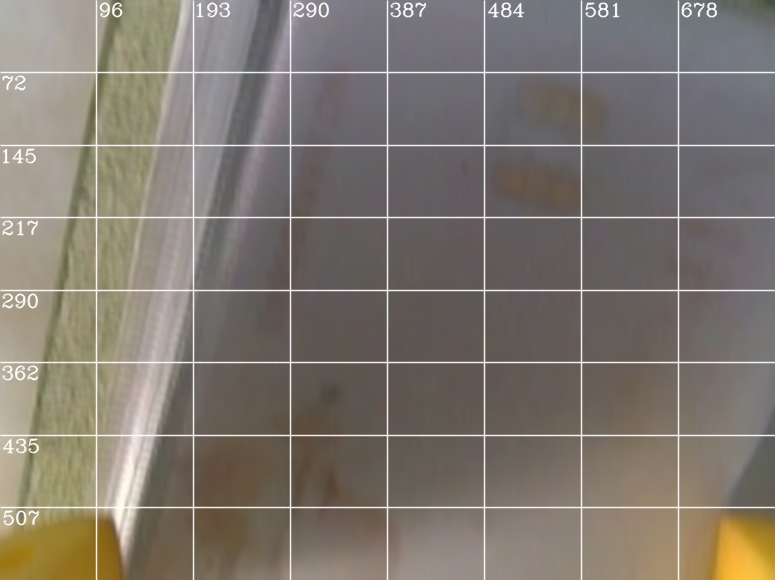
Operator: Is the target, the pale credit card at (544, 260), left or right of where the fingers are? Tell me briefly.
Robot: right
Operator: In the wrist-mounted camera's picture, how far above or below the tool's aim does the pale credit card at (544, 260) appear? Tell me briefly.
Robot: It's 1.2 inches up.
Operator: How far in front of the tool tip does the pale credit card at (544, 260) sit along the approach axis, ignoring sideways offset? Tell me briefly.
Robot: Looks like 0.3 inches.
